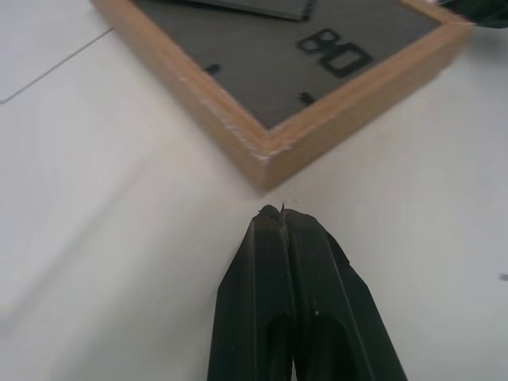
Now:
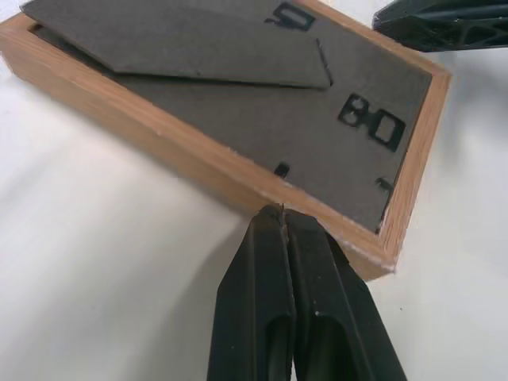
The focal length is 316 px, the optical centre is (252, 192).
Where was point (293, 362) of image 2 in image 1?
on the gripper
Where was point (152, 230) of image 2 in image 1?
hidden
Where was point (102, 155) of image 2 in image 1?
hidden
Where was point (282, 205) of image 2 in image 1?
moved
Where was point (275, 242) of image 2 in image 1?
on the gripper
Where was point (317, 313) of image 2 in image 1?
on the gripper
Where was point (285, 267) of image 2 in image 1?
on the gripper
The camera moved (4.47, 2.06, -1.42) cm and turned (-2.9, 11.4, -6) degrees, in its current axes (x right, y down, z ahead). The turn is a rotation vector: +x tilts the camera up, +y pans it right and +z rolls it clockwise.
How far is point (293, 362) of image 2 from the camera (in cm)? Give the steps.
In image 1: it moves with the camera, so can't triangulate
Depth ≈ 6.2 cm
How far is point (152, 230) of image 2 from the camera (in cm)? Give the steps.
In image 1: hidden, so can't triangulate
Depth ≈ 11.2 cm
